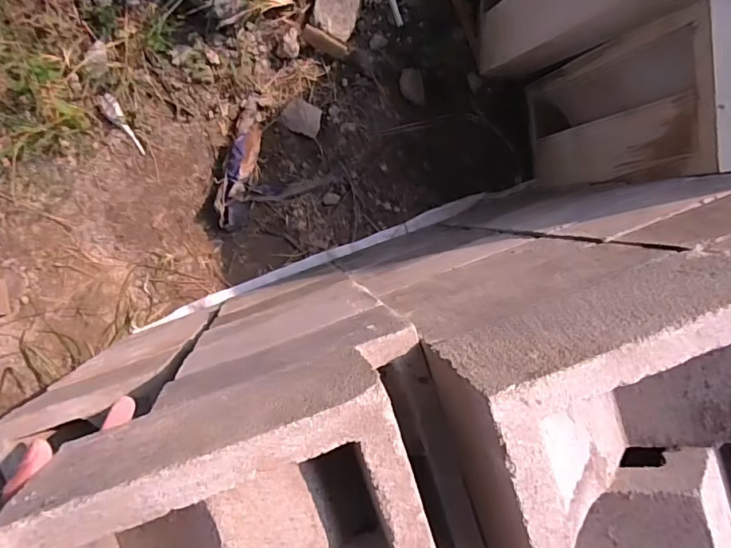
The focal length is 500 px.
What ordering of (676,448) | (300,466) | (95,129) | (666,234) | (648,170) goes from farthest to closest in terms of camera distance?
1. (95,129)
2. (648,170)
3. (666,234)
4. (676,448)
5. (300,466)

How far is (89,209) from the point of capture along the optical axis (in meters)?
0.885

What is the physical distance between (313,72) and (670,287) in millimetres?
726

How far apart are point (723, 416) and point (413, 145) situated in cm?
71.4

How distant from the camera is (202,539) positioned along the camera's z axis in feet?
0.847

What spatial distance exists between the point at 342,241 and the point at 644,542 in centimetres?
70.8

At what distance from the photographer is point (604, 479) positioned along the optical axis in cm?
30.9

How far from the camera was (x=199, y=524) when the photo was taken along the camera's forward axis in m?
0.255

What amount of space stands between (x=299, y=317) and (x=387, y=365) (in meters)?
0.176

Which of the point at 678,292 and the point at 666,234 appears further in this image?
the point at 666,234

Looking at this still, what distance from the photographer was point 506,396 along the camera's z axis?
255 millimetres

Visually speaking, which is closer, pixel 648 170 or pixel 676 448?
pixel 676 448

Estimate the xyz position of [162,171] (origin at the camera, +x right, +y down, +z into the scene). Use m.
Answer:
(-0.365, -0.185, 0.891)

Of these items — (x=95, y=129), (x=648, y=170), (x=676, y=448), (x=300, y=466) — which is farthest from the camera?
(x=95, y=129)

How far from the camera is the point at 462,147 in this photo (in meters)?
0.941

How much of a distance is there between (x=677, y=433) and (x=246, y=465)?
26.9 cm

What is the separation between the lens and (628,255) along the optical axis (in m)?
0.402

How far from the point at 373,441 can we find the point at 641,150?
62.0cm

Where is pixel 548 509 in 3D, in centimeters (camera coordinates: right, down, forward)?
(9.5, 12.3, 26.6)

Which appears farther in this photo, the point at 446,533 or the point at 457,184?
the point at 457,184

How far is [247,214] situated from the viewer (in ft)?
2.964

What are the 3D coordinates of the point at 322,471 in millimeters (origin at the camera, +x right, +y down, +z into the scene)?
(-26, 119, 303)

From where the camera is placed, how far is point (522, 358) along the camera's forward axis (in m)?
0.283
